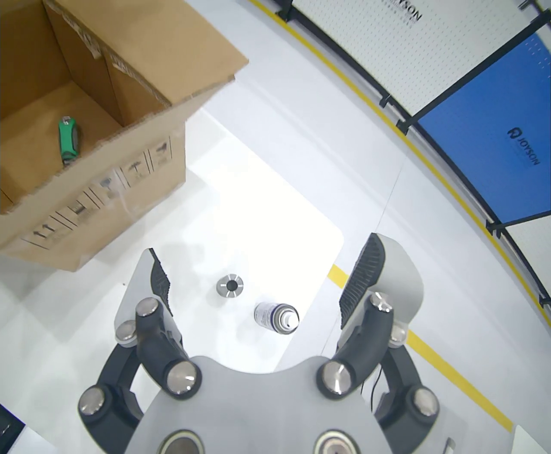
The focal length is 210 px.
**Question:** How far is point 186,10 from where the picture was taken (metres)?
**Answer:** 0.262 metres

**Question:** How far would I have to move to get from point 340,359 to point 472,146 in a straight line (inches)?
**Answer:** 101.7 inches

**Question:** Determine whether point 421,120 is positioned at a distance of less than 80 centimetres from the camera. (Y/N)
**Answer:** N

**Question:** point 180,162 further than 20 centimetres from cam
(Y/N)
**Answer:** Y

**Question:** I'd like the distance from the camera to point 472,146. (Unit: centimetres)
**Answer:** 170.4 centimetres

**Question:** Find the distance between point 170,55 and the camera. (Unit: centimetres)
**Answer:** 25.4 centimetres

